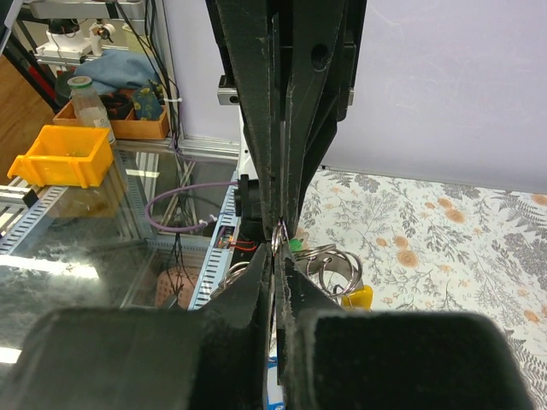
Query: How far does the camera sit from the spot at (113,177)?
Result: 739 mm
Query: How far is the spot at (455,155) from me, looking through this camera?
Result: 813 mm
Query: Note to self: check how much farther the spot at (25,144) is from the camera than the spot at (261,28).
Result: 1813 mm
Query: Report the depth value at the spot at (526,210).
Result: 733 mm
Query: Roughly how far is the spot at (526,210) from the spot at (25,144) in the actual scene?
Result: 2397 mm
